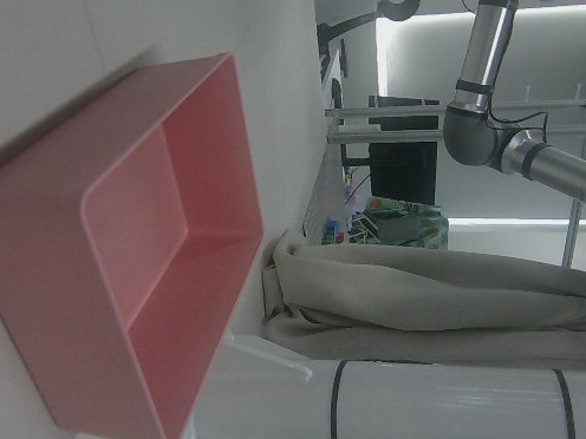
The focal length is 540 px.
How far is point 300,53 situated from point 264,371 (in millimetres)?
972

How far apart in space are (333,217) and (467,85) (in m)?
0.869

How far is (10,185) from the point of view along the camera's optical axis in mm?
353

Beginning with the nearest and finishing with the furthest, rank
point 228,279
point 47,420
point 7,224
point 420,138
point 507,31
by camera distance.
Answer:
point 7,224 → point 47,420 → point 228,279 → point 507,31 → point 420,138

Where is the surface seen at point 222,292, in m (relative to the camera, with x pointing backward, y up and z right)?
(-0.603, -0.080, -0.077)

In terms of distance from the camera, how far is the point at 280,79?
3.968 feet

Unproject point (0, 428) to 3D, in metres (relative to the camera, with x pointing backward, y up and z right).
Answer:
(-0.400, -0.150, -0.210)

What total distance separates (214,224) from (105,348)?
1.087 feet

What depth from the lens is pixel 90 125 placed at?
0.435 metres

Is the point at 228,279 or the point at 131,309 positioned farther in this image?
the point at 228,279

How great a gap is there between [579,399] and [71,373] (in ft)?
1.725

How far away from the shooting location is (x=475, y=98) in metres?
1.206

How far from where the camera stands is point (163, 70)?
0.556m

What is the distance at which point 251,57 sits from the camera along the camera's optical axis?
3.249ft

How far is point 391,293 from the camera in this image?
1.019 meters

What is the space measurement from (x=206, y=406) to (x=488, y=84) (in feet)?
2.996

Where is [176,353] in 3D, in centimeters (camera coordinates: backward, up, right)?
(-53.2, -12.9, -11.2)

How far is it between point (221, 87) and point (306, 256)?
569 mm

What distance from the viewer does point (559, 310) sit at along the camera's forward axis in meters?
1.014

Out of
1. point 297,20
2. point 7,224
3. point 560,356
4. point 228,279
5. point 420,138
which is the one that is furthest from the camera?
point 420,138

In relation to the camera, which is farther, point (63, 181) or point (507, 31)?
point (507, 31)

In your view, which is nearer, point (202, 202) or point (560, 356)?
point (202, 202)

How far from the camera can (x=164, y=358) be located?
530 millimetres
